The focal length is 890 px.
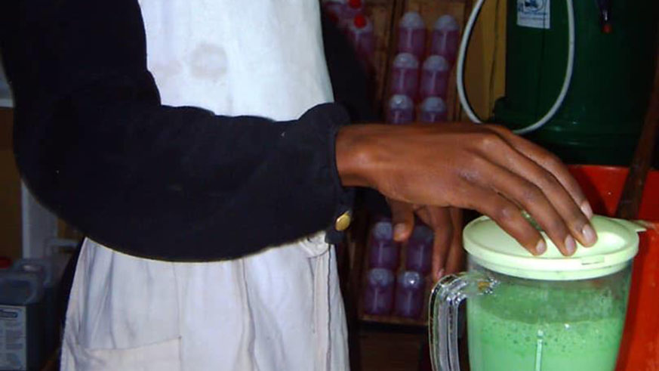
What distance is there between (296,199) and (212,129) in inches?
3.3

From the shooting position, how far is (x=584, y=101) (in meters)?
2.42

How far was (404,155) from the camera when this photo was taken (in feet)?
2.02

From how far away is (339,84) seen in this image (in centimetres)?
111

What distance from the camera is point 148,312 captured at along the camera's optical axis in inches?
35.0

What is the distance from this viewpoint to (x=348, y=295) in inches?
110

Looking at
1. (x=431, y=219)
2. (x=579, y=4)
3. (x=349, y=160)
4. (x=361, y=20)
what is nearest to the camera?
(x=349, y=160)

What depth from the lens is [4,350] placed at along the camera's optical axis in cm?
227

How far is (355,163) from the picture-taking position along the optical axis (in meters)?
0.62

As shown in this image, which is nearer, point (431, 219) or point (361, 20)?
point (431, 219)

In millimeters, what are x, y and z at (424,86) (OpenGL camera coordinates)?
(302, 314, -2832)

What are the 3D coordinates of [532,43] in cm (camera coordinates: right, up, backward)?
(56, 39, -244)

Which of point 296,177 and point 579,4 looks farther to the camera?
point 579,4

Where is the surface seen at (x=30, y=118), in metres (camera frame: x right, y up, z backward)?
(-0.24, 0.05, -0.71)

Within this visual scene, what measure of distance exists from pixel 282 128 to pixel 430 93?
222cm

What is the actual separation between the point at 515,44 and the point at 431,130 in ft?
6.44

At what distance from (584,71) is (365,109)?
1463 millimetres

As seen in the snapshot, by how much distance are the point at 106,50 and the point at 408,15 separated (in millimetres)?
2167

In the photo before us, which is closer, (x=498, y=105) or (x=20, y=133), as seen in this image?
(x=20, y=133)

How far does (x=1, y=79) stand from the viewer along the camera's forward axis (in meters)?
2.27

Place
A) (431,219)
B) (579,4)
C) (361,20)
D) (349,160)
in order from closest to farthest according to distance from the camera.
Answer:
(349,160) < (431,219) < (579,4) < (361,20)

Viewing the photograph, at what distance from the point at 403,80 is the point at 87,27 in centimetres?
215

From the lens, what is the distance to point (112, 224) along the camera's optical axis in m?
0.70
